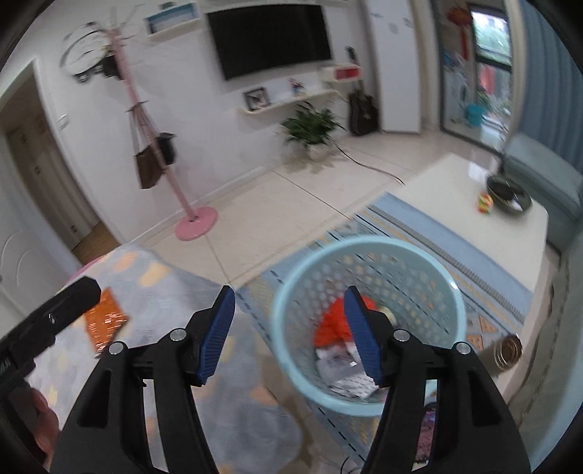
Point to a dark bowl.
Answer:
(508, 193)

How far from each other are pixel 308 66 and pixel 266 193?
124.1 cm

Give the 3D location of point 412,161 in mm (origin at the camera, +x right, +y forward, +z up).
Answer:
(1066, 1686, 665)

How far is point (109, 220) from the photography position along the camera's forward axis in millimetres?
1376

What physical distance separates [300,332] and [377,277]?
165 millimetres

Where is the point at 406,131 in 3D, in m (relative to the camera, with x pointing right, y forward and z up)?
(1.289, 2.066, 1.175)

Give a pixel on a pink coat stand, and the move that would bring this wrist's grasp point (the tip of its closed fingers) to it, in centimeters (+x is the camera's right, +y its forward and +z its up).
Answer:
(193, 222), offset (-74.5, 146.9, 14.5)

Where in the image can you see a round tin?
(507, 352)

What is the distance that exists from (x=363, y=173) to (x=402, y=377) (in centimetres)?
178.6

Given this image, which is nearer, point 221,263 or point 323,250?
point 323,250

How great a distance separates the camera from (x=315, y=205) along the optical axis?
1.490 metres

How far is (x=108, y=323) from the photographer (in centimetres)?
20.5

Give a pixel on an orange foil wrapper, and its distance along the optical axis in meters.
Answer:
(106,317), 0.211 meters

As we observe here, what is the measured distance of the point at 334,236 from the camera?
2.334 feet

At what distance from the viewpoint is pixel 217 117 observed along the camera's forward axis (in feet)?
4.850

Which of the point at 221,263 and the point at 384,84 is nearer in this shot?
the point at 221,263

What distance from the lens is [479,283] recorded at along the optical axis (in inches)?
18.10

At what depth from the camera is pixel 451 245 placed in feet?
1.884

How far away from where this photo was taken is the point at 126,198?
138.9 centimetres

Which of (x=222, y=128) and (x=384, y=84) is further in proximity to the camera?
(x=384, y=84)

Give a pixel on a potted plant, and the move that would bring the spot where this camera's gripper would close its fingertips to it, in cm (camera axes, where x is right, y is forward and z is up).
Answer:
[313,128], offset (18.2, 152.9, 91.6)

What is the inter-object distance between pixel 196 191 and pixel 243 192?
394mm

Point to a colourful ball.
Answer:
(485, 202)
